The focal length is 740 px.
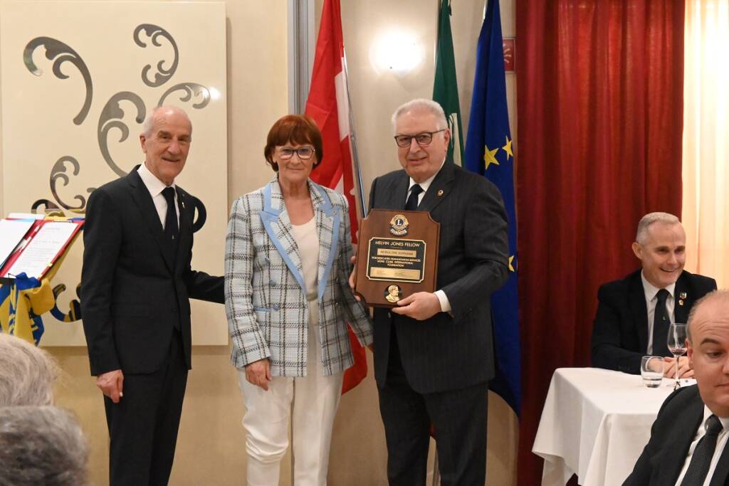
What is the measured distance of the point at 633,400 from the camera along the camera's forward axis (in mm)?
2689

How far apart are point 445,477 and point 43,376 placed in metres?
1.94

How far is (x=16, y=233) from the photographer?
325 centimetres

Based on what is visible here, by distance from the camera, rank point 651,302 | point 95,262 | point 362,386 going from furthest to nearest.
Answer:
1. point 362,386
2. point 651,302
3. point 95,262

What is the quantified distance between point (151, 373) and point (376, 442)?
1613 mm

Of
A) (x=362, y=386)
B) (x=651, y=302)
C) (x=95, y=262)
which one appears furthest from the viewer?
(x=362, y=386)

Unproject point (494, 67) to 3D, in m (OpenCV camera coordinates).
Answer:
(0.65, -0.88, 3.68)

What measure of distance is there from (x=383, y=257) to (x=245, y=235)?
1.81 feet

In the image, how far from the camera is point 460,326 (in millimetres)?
2797

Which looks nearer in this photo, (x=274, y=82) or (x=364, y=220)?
(x=364, y=220)

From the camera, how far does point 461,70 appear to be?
12.9 feet

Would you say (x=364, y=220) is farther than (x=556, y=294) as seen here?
No

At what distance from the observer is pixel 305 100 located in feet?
12.5

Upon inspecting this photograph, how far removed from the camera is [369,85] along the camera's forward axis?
13.0ft

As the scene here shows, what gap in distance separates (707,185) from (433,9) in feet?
5.65

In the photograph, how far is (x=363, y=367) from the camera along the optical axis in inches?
147

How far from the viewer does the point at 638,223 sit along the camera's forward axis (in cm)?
366

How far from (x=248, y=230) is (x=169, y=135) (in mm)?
493

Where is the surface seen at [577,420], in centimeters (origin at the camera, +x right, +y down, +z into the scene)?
(85, 71, 295)

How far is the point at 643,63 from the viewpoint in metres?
3.81

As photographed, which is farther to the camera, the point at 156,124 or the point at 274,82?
the point at 274,82

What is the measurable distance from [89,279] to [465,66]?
7.35 ft

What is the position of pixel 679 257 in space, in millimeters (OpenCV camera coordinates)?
(1404, 63, 3299)
